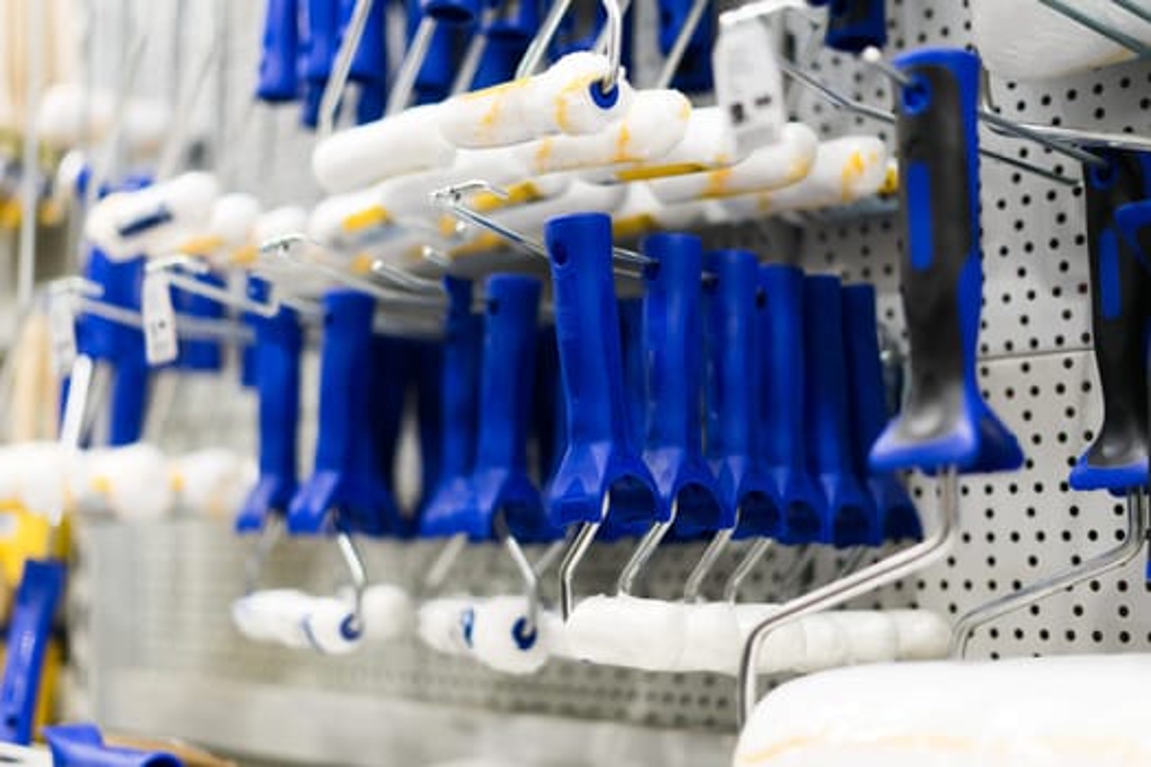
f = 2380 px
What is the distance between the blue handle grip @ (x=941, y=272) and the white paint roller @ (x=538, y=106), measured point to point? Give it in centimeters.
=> 17.4 cm.
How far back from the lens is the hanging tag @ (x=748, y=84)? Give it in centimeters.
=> 79.1 cm.
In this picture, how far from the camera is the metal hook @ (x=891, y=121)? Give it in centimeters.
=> 95.3 cm.
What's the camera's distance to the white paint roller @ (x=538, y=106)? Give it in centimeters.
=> 88.1 cm.
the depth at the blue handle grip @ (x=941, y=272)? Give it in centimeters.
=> 79.5 cm.
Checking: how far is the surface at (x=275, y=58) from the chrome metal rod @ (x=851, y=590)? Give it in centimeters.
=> 49.8 cm.
